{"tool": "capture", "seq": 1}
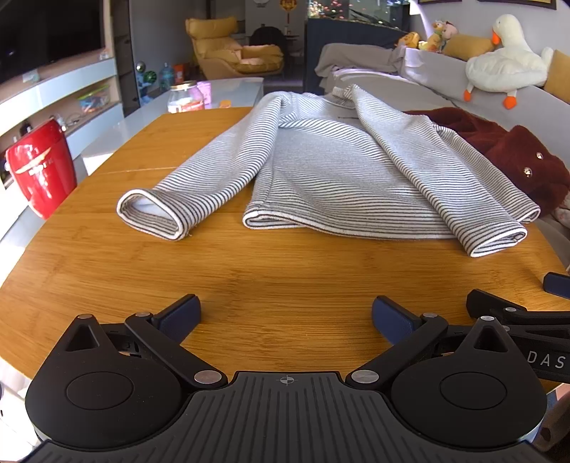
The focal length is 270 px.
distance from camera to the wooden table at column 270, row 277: 17.3 centimetres
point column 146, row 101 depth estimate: 275.5 centimetres
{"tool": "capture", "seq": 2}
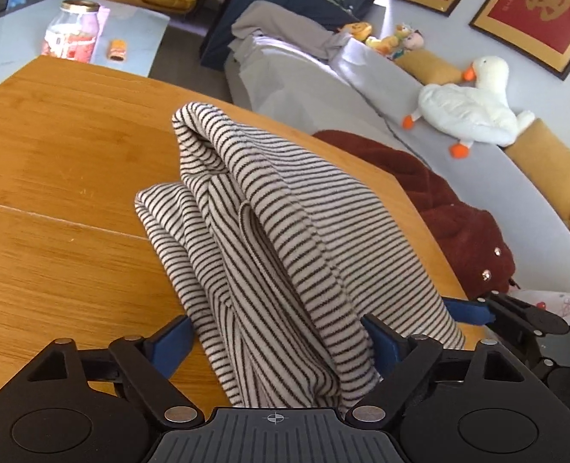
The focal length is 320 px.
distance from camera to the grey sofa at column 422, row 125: 124.1 centimetres
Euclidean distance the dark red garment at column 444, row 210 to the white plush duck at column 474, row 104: 84.6 centimetres
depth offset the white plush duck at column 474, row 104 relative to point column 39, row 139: 87.6 centimetres
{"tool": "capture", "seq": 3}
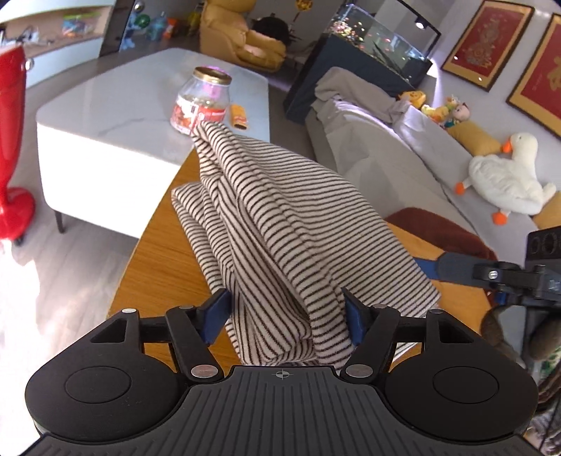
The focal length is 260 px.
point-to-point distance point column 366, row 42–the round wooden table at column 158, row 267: 246.5 centimetres
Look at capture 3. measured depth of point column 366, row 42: 176.8 centimetres
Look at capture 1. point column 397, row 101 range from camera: 94.9 centimetres
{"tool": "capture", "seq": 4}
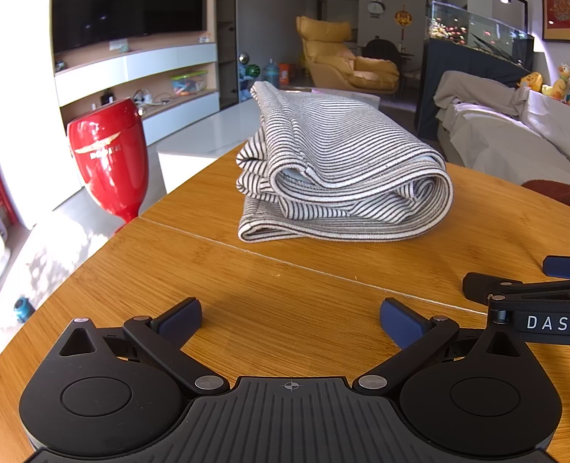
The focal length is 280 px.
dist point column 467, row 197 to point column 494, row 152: 77.6 centimetres
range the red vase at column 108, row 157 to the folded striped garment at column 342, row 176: 77.0 centimetres
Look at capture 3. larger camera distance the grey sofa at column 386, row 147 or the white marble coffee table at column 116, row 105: the grey sofa
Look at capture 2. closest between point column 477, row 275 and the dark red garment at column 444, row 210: point column 477, row 275
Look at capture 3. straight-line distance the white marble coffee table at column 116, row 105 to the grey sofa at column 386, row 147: 115.0 centimetres
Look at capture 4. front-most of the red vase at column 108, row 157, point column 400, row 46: the red vase at column 108, row 157
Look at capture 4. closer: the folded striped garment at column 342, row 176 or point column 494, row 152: the folded striped garment at column 342, row 176
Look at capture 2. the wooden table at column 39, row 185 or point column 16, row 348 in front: point column 16, row 348
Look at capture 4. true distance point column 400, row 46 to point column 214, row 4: 354.9 centimetres
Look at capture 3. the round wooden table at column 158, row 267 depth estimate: 17.0 centimetres
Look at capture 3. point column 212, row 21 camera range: 161.0 centimetres
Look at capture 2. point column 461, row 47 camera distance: 136.4 centimetres
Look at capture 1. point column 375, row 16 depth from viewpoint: 176.9 centimetres
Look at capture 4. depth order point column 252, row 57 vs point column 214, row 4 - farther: point column 252, row 57
